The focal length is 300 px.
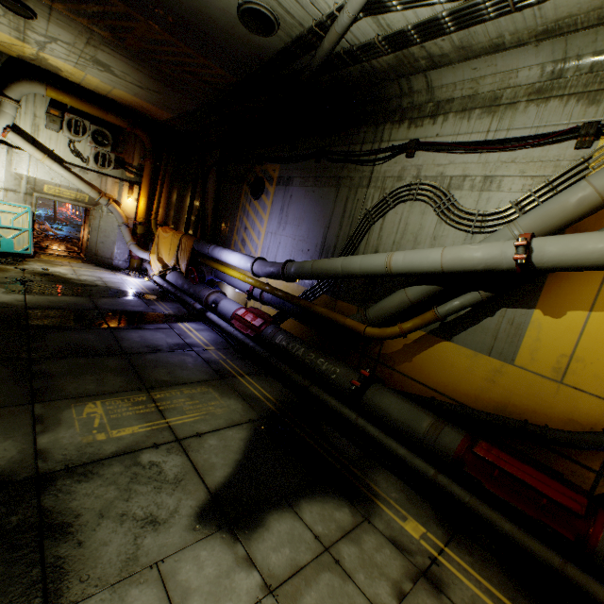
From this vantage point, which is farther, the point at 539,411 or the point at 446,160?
the point at 446,160

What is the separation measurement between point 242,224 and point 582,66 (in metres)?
9.75

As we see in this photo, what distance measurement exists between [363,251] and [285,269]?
2046mm

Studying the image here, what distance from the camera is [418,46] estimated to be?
5.65 metres

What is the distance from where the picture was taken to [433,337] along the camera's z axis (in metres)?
6.24

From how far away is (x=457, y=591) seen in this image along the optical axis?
313 centimetres

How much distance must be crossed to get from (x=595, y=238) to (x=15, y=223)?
1692 cm

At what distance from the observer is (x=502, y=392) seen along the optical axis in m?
5.33

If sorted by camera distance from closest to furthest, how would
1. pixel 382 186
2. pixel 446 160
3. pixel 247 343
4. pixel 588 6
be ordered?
pixel 588 6 → pixel 446 160 → pixel 382 186 → pixel 247 343

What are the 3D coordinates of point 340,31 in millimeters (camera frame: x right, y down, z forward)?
(681, -4816, 5379)

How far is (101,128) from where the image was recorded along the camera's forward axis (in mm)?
12672

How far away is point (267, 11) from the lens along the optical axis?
5.64 m

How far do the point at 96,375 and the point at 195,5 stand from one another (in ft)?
24.3

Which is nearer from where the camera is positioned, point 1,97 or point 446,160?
point 446,160

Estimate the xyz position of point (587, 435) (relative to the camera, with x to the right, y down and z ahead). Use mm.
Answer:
(4099, 1917, 4336)

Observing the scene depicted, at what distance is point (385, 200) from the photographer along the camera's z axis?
7156mm

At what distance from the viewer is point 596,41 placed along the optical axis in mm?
4570

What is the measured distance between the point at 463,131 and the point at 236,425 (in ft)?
23.1

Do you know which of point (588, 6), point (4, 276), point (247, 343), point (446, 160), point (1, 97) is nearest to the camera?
point (588, 6)

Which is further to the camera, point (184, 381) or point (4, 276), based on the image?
point (4, 276)

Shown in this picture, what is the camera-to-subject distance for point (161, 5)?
20.6ft

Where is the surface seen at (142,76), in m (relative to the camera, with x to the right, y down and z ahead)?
(-5.25, -7.38, 9.91)

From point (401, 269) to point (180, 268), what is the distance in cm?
1073
